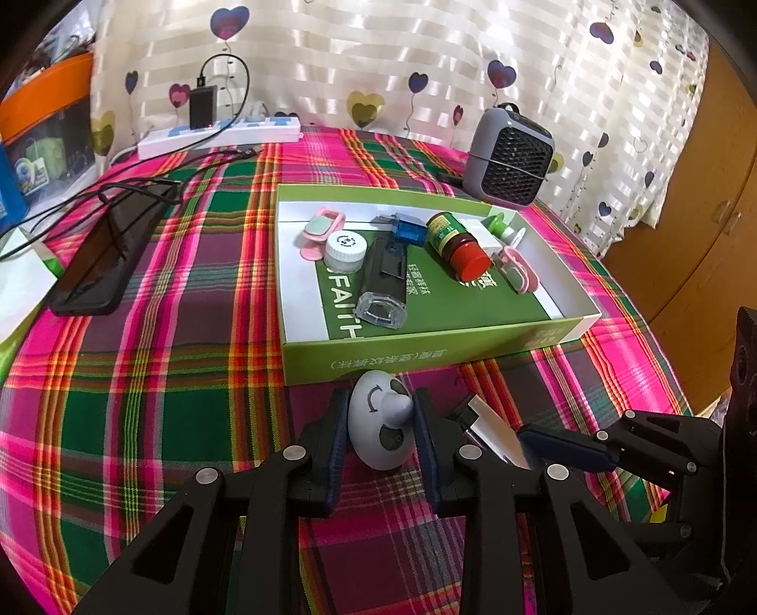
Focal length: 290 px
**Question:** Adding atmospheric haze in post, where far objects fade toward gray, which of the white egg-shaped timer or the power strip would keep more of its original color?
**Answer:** the white egg-shaped timer

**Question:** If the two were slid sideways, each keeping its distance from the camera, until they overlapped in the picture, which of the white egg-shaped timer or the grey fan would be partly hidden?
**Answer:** the grey fan

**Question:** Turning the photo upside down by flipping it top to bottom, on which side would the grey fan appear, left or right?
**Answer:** right

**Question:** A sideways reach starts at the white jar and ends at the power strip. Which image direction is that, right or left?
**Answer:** left

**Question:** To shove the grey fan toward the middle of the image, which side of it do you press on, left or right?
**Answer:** right

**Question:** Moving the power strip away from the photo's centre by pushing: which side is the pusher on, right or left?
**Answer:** right

